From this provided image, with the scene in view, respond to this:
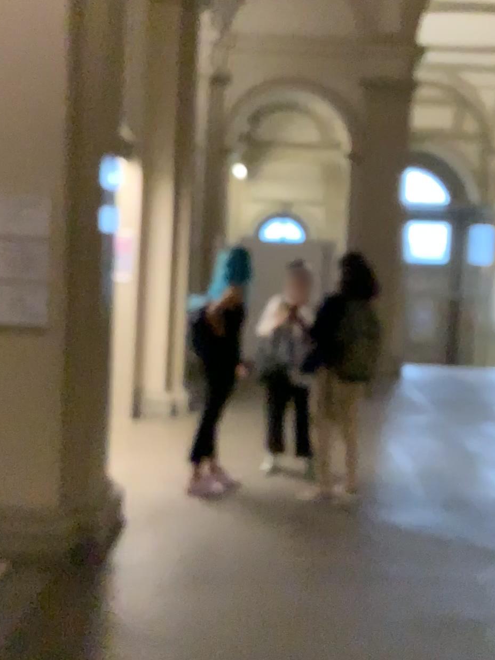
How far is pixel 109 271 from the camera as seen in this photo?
477 cm

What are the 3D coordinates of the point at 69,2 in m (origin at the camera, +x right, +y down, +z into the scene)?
(-0.89, -1.63, 4.36)

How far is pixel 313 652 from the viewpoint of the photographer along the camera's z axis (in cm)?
352

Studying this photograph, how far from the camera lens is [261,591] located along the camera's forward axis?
162 inches

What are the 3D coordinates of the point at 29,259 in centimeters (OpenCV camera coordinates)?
(-108, -35, 439)

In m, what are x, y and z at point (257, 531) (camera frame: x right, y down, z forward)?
(0.06, 1.14, 4.98)

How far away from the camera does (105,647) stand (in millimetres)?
3484

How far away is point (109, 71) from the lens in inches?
184

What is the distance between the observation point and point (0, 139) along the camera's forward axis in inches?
172

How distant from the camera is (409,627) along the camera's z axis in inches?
148

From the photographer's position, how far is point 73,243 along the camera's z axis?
449cm

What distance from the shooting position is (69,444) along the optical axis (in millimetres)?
4651
